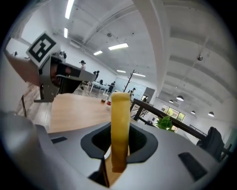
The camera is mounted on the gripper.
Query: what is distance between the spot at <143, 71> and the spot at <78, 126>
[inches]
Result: about 242.9 in
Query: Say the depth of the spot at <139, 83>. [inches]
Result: about 224.7 in
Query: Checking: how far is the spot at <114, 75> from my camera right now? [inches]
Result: about 282.1 in
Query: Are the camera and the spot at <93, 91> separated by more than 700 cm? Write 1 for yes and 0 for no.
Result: 0
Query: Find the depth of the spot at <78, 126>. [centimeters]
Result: about 26.9 cm
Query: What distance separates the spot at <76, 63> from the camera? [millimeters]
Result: about 4028 mm
